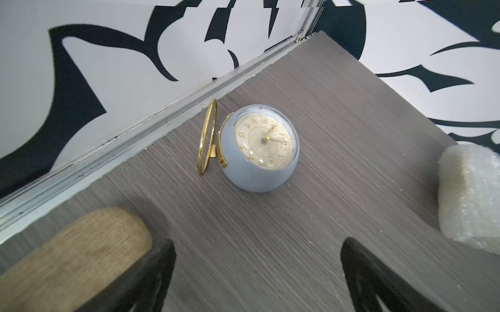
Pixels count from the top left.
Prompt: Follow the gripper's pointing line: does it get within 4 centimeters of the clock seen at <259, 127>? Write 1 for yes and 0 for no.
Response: 1

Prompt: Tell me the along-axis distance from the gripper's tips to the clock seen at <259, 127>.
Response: 13 centimeters

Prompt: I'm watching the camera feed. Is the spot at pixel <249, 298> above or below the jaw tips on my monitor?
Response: below

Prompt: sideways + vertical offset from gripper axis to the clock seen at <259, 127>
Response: right: 1 centimeter and up: 2 centimeters

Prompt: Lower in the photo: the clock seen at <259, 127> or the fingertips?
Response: the fingertips

